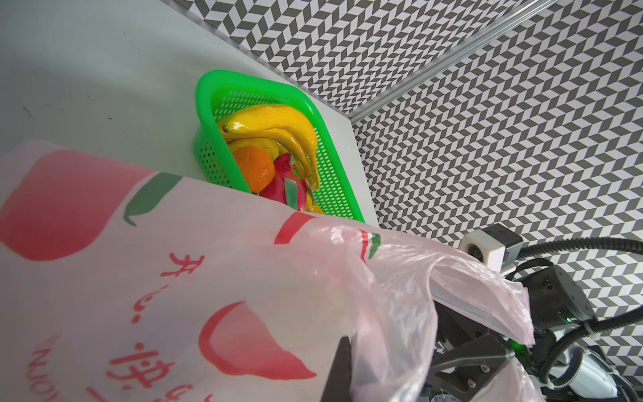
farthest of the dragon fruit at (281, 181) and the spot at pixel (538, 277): The dragon fruit at (281, 181).
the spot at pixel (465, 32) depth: 64.1 centimetres.
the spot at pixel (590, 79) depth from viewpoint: 57.0 centimetres.
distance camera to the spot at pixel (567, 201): 61.4 centimetres.
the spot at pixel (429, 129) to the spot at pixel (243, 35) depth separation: 30.0 centimetres.
